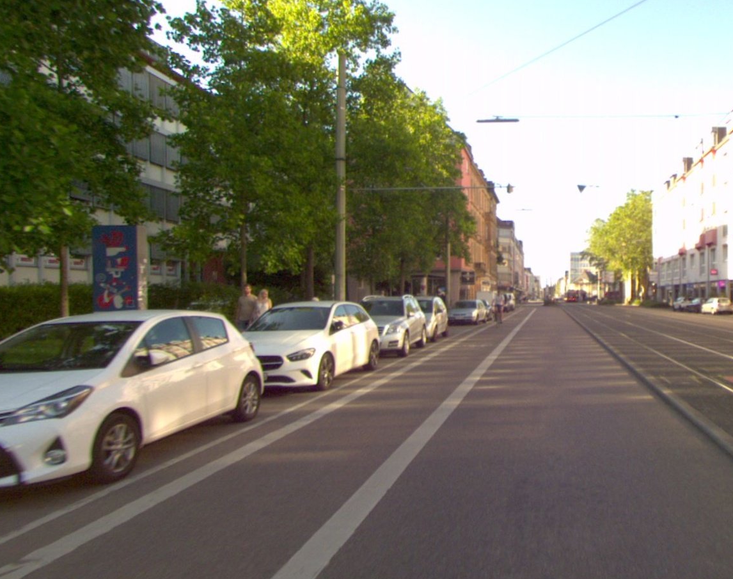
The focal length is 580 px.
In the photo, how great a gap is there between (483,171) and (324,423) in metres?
67.5

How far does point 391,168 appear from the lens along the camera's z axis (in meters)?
24.5

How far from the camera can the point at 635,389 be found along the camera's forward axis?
465 inches

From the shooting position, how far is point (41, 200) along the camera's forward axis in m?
9.68

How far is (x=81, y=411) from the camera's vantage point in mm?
5927

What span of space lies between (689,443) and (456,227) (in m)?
38.2

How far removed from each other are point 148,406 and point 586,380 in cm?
1093

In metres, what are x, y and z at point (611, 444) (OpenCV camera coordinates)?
(3.47, 2.23, 7.66)

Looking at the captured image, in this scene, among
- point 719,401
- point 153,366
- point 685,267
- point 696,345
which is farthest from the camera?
point 685,267

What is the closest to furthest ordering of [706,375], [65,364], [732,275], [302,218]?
[65,364], [706,375], [302,218], [732,275]

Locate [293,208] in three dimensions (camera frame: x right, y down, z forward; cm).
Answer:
(-194, -255, 2001)

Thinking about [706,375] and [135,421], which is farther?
[706,375]

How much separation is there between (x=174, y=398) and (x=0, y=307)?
13.4 metres

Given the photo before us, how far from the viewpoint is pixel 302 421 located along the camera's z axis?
8986 mm

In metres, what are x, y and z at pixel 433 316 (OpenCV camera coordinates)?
(2.52, 0.95, 20.63)

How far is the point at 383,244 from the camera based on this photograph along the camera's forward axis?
103 ft

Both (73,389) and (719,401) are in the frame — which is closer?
(73,389)

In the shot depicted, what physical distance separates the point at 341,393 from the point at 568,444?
4686 millimetres

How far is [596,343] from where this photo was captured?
25608mm

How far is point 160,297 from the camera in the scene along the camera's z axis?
74.2 feet

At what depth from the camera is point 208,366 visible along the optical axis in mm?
7739

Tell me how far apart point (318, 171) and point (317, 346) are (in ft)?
45.6
